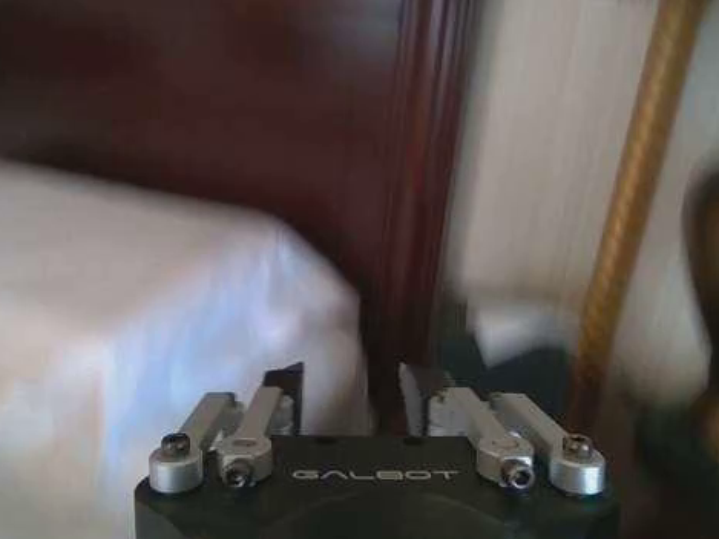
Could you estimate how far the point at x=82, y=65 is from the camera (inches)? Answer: In this image, the depth of the point at x=82, y=65 is roughly 36.9in.
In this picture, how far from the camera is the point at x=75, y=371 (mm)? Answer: The distance between the lens and the point at x=75, y=371 is 500mm.
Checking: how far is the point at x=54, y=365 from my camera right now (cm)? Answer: Measured from the camera, the point at x=54, y=365 is 50.1cm away.
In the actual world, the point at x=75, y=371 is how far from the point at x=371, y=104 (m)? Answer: From the point at x=75, y=371 to the point at x=371, y=104 it is 0.507m.
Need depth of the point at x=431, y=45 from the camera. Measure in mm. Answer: Seen from the camera, the point at x=431, y=45 lies at a depth of 747mm.
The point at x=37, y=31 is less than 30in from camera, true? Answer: nope
